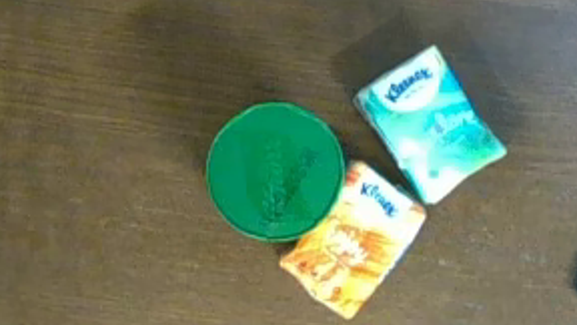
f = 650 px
> Is the breadth of the green-lidded jar located at <277, 165> smaller than 10cm?
yes
> Is the teal packet located at <415, 105> more than 8cm in width?
no
